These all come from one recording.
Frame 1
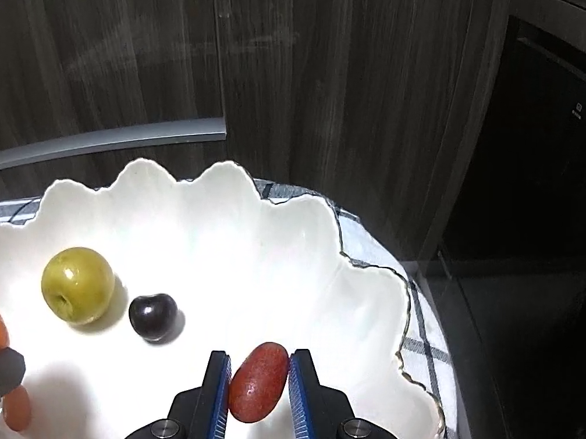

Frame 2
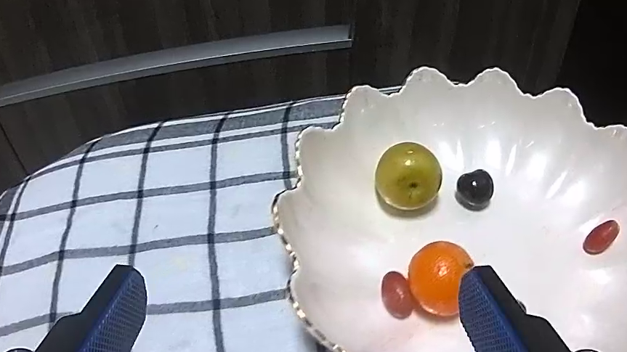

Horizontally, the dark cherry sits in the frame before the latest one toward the left.
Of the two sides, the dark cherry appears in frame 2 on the right.
